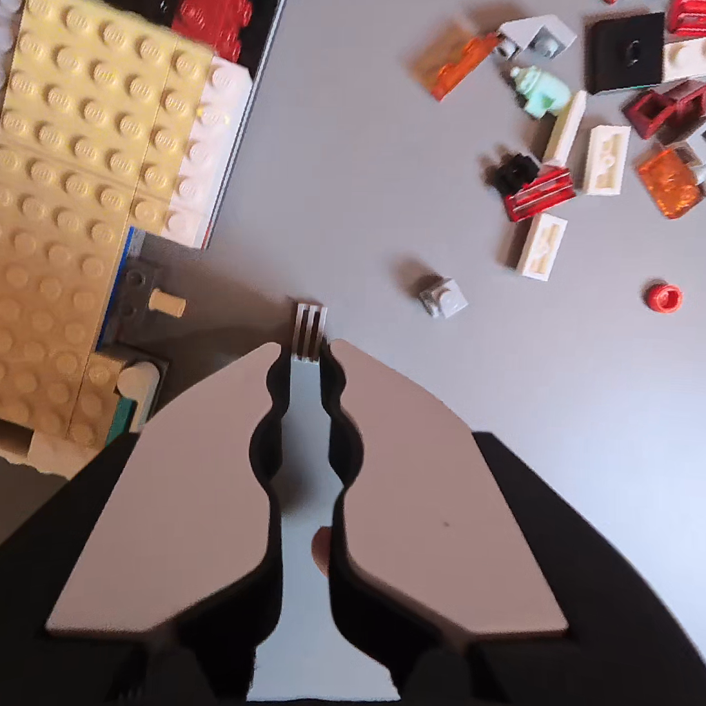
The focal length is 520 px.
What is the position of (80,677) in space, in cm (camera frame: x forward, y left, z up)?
(5.4, 3.1, -3.7)

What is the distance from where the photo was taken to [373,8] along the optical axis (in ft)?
0.439

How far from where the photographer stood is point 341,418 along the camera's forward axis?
3.97 inches

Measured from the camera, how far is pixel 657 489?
16.4cm

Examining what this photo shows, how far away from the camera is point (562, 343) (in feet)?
0.503

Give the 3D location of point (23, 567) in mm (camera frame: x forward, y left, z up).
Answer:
(65, 45, -30)

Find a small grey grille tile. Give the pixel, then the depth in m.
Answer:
(309, 329), 0.143 m

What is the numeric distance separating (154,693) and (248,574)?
0.018 metres

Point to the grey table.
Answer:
[637,466]

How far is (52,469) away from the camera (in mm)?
125

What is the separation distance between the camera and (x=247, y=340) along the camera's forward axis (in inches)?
5.70

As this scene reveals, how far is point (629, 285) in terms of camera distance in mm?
152

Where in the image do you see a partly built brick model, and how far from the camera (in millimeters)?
(64,138), 113 millimeters

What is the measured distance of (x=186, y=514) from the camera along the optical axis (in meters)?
0.075
